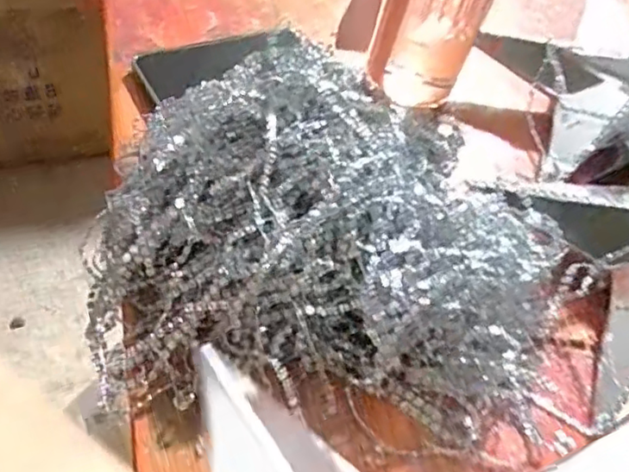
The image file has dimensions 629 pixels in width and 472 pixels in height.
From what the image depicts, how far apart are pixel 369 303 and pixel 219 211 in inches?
3.43

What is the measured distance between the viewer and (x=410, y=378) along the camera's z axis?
306mm

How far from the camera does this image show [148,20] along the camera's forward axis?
1.705 feet

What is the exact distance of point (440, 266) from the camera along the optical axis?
0.298 m

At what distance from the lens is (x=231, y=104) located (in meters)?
0.310

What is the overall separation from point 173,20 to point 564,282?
1.252ft

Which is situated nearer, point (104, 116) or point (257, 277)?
point (257, 277)

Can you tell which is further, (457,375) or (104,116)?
(104,116)

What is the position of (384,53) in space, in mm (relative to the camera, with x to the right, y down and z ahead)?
(55, -147, 489)

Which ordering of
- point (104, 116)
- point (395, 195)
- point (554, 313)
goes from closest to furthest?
point (395, 195) → point (554, 313) → point (104, 116)

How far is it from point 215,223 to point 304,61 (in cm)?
9.9

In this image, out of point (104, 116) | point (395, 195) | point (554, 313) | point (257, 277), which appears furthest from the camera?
point (104, 116)

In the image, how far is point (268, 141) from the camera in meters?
0.298

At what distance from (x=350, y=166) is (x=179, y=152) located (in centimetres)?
9.4

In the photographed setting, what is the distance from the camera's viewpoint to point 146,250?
30.8 cm

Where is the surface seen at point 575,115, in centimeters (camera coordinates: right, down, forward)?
(18.9, -8.9, 46.5)

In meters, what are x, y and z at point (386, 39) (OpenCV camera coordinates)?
(0.056, -0.156, 0.481)

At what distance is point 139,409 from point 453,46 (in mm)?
349

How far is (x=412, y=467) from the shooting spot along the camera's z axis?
0.940ft

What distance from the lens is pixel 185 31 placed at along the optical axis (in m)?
0.519

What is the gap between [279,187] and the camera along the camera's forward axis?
0.297 metres

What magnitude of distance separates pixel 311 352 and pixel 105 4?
41.0 cm

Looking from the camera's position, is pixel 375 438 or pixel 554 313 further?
pixel 554 313
